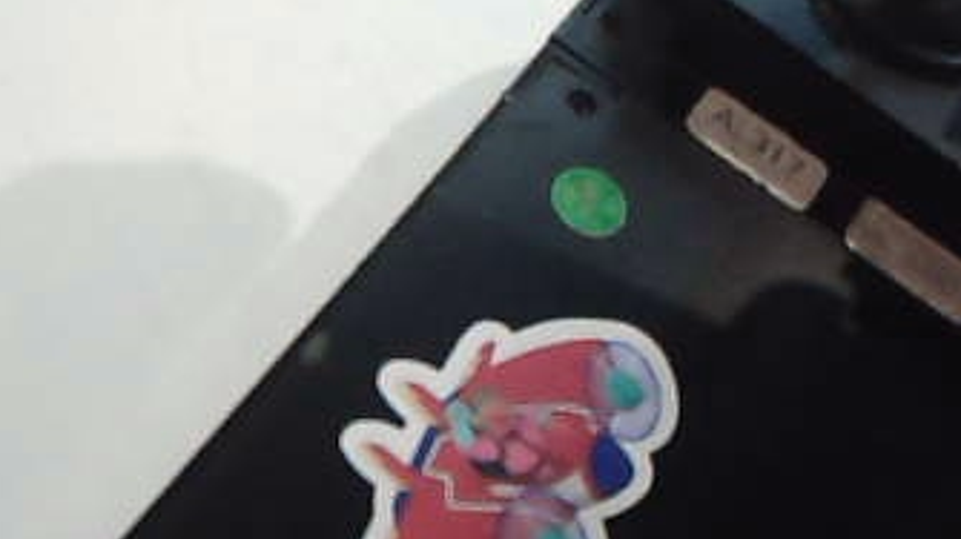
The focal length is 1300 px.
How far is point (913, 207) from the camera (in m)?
0.166
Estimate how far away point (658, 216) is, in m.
0.160
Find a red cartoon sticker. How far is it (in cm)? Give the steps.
Position in the image: (506, 477)
Opposite edges: (365, 480), (649, 480)
Span in the image = 649 - 365 = 284 px
True span ≈ 3.3 cm
Depth = focal length * true span / span in the image = 1300 * 3.3 / 284 = 15.1 cm
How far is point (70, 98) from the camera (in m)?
0.177
